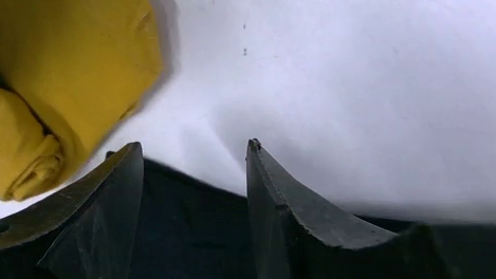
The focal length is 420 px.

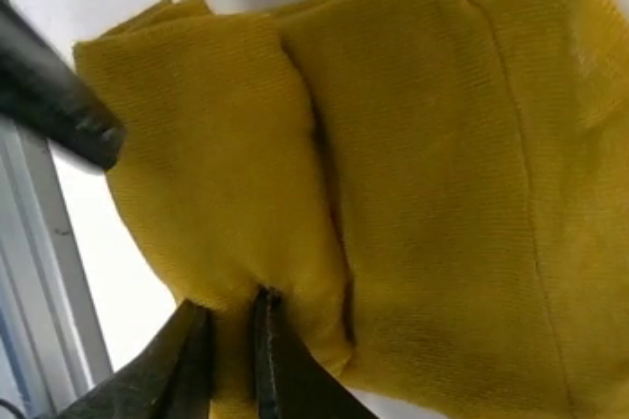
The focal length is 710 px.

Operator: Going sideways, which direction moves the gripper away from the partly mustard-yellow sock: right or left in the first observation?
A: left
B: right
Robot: B
